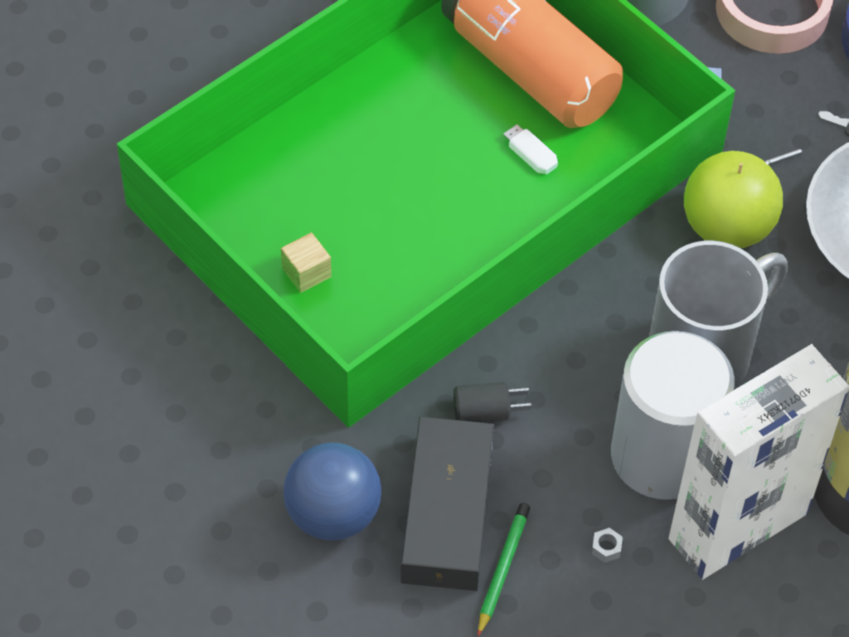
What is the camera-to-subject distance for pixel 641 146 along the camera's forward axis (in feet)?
5.786

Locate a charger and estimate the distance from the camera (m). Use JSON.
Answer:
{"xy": [486, 401], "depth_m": 1.610}

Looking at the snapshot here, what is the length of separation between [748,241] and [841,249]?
76 mm

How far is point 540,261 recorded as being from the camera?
5.455ft

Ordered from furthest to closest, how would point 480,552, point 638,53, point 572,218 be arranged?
point 638,53, point 572,218, point 480,552

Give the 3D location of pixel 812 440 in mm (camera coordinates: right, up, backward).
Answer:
(253, -80, -1484)

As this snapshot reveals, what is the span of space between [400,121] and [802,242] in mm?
322

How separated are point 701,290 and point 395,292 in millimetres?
224

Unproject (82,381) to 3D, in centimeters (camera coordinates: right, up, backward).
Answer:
(-24.6, -4.6, -164.0)

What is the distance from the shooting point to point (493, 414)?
5.291 feet

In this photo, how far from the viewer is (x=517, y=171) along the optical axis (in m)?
1.748

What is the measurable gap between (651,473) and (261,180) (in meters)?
0.392

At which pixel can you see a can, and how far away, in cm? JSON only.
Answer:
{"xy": [664, 408], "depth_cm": 150.8}

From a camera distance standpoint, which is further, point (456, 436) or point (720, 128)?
point (720, 128)

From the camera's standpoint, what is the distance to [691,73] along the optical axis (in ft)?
5.672

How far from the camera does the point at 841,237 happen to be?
1.714m

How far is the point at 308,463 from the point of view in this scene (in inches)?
60.42

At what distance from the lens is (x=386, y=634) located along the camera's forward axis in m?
1.535
